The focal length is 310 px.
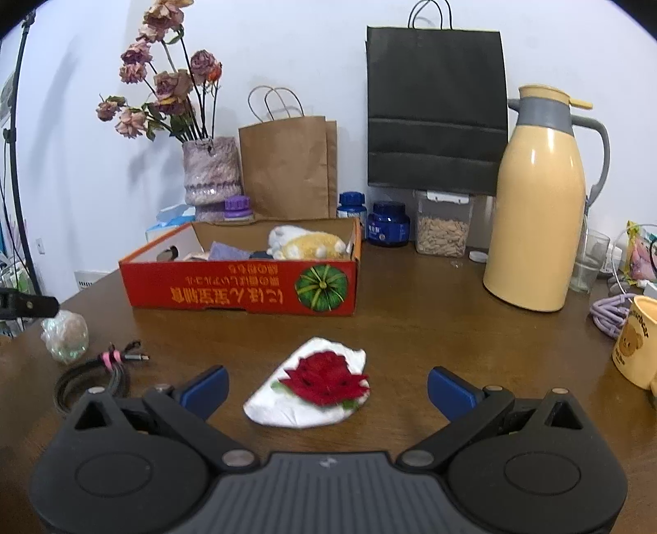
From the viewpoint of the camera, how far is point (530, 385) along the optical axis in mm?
231

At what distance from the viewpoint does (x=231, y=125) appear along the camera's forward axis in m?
0.621

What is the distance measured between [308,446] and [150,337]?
0.235 meters

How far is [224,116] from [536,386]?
78.4cm

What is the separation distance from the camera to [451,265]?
19.87 inches

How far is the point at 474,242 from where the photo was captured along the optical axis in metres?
0.614

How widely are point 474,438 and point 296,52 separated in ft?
2.418

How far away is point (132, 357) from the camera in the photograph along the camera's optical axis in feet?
0.821

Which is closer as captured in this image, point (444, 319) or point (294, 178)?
point (444, 319)

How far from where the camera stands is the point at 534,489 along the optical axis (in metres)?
0.039

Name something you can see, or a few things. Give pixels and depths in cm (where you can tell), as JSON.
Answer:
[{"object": "red cardboard box", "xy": [242, 288], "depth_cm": 34.5}, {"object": "yellow mug", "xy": [635, 341]}, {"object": "wooden table", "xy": [431, 337], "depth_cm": 31.2}, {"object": "glass", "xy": [589, 267]}, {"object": "red rose", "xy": [316, 382], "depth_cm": 19.9}, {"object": "purple cable", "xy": [612, 312]}]

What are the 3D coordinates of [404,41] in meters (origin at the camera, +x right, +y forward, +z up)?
(0.134, 0.391, 0.454)

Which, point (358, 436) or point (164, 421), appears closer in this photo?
point (164, 421)

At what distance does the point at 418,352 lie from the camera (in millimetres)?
289

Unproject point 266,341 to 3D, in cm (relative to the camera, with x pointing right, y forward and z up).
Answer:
(-6.6, 31.1, -4.8)

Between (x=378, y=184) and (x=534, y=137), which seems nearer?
(x=534, y=137)

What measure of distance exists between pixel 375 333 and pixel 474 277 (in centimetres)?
24.0

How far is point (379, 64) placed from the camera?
42.0 cm
